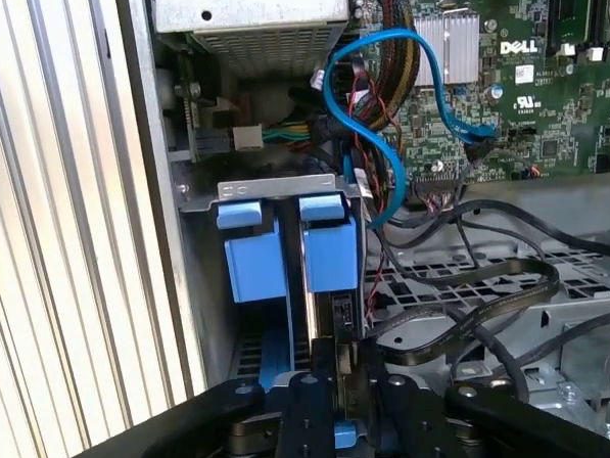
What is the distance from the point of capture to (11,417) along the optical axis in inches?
12.98

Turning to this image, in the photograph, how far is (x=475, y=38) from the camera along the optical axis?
270mm

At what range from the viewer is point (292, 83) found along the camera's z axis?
271 millimetres

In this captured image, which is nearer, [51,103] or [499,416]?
[499,416]

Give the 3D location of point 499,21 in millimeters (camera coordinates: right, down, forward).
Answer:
(133, -141, 272)

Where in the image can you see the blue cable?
(378, 140)

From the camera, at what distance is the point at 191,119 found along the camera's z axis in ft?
0.532

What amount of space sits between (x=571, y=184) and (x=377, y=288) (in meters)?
0.186

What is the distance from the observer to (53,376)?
1.066ft

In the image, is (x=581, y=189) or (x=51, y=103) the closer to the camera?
(x=51, y=103)

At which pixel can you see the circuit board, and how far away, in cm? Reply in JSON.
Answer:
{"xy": [514, 91], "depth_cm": 28.5}

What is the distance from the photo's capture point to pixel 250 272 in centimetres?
16.1

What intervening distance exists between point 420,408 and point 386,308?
163 mm

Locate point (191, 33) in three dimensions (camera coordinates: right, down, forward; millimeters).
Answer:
(-37, -64, 133)

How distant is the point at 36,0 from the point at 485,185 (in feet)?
1.115

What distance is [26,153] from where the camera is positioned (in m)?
0.285

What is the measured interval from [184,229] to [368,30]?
18.1 centimetres

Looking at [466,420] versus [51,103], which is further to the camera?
[51,103]

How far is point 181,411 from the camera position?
3.49 inches
